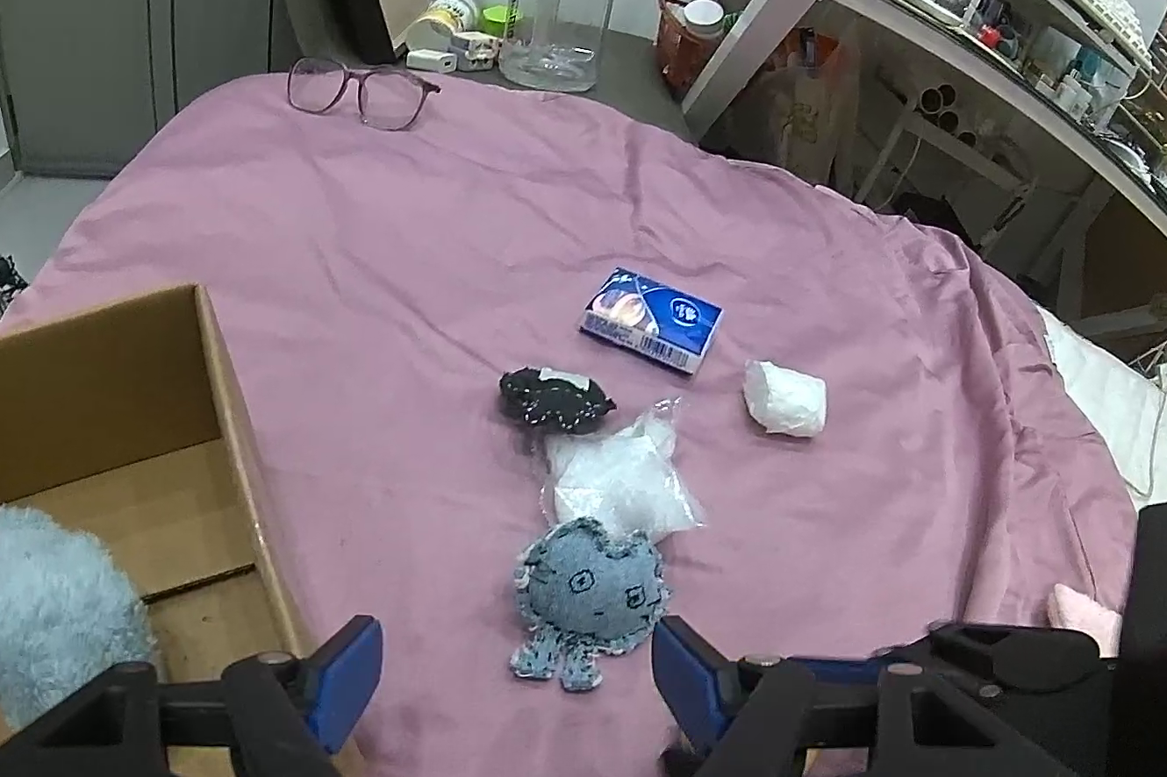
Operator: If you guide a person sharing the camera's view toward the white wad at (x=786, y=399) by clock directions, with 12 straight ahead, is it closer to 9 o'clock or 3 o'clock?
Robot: 3 o'clock
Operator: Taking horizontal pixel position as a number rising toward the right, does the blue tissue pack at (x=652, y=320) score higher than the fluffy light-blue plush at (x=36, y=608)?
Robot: yes
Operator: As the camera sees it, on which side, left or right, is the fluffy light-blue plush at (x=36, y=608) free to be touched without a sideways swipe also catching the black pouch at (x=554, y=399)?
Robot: left
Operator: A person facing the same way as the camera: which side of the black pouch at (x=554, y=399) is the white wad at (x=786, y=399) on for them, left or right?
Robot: right
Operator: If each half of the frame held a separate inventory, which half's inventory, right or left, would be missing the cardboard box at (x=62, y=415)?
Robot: right
